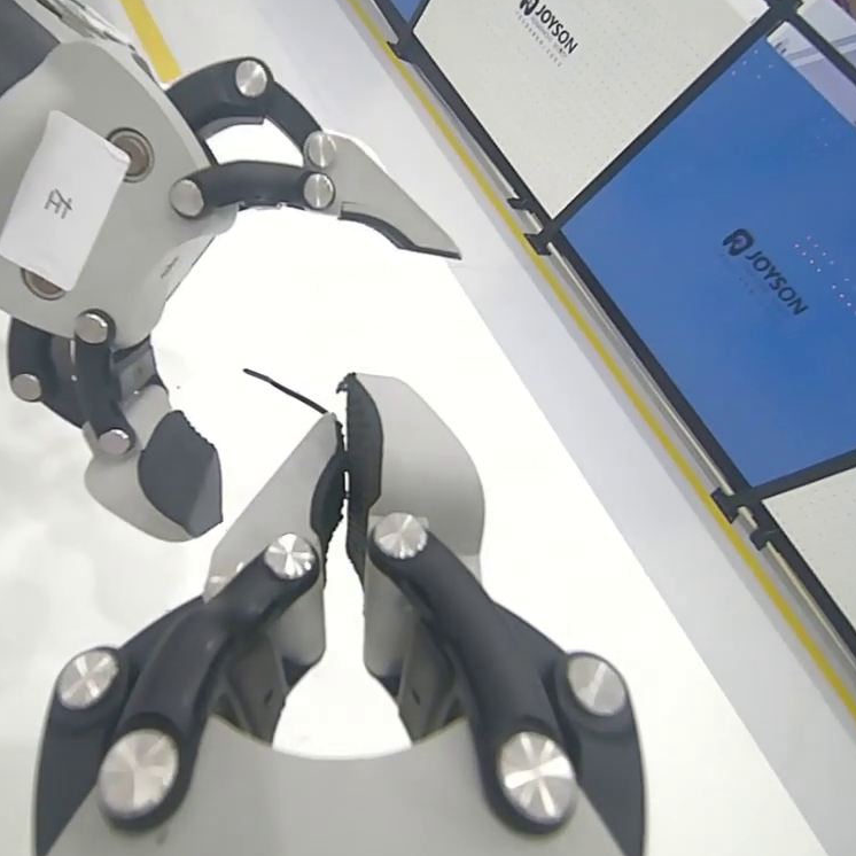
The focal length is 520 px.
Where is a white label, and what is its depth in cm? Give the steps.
Pixel: (74, 177)
Edges: (30, 269), (93, 132)
Size in pixels = sqrt((93 - 30)**2 + (269 - 132)**2) = 151 px
Real size ~ 3.9 cm
Distance from the camera = focal length * real size / size in pixels = 520 * 3.9 / 151 = 13.4 cm
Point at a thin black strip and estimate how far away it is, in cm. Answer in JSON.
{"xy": [783, 8], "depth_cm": 165.6}
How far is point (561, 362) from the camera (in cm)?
194.7
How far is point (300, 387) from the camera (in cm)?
39.8
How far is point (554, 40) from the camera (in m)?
2.138
